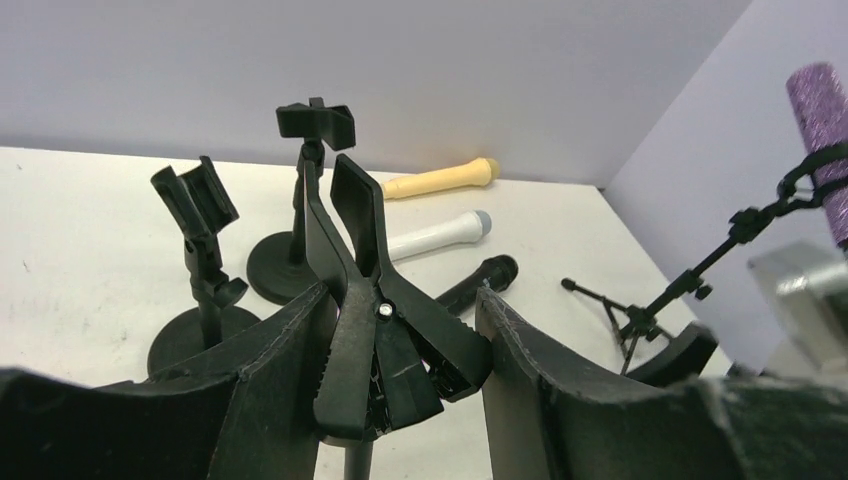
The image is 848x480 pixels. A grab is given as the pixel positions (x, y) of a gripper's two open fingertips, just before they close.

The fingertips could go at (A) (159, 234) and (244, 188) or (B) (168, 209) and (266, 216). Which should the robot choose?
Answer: A

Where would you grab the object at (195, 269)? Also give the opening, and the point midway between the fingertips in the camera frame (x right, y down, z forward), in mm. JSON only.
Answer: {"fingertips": [[171, 228], [235, 191]], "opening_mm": 51, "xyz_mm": [-142, -24, 283]}

